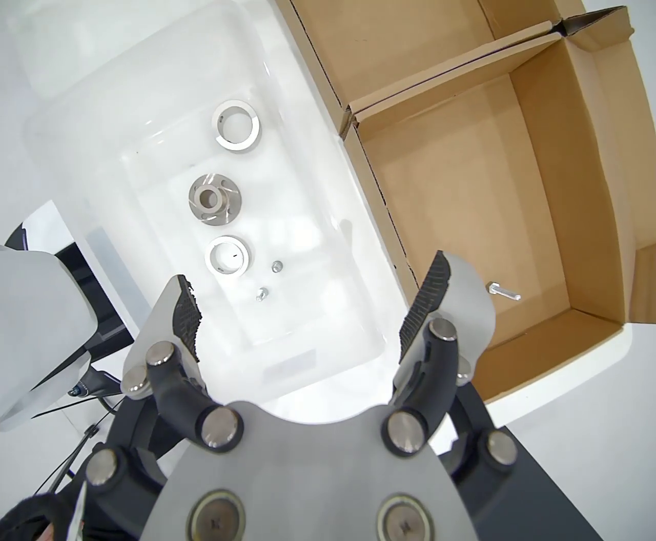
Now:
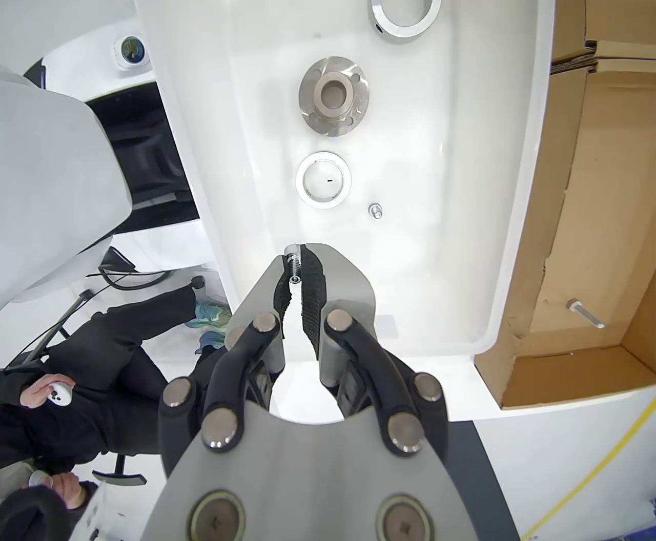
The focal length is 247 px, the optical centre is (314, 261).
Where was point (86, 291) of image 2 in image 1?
[90, 427]
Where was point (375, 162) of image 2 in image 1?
[263, 232]
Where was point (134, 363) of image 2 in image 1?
hidden
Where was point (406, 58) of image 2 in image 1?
[255, 159]
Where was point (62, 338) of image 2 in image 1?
[69, 479]
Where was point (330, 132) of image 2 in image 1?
[220, 223]
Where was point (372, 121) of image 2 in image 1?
[249, 206]
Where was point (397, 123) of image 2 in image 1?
[267, 201]
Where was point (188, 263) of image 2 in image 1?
hidden
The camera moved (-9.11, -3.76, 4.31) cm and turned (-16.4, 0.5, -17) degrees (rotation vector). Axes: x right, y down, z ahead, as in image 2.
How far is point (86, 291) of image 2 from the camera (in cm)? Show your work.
Match in image 1: (90, 427)
Lens distortion: too large to triangulate
Depth ≈ 118.6 cm
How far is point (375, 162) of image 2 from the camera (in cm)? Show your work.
Match in image 1: (263, 232)
Lens distortion: small
Without the rotation = (263, 232) rotated by (16.4, -0.5, 17) degrees = (279, 141)
Parallax in x = 279 - 375 = -96 px
Pixels from centre = 279 - 314 = -35 px
Depth = (focal length · move right - pixels from centre · move ahead) / parallax = (247 · (-9.11) - (-35) · 4.31) / (-96) = (-2250.17 - (-150.85)) / (-96) = -2099.32 / (-96) = 21.9 cm
